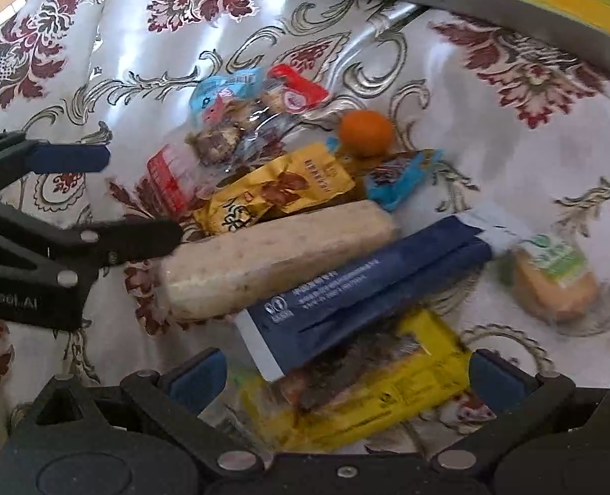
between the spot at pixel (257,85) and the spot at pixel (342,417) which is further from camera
The spot at pixel (257,85)
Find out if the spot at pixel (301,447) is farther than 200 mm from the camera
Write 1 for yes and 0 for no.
0
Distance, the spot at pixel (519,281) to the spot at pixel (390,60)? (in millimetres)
About 188 mm
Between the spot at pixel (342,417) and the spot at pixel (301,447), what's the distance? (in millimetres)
About 22 mm
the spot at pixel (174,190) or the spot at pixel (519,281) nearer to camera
The spot at pixel (519,281)
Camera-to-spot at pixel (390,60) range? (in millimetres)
About 257 mm
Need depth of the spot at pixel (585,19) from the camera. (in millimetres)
About 234 mm
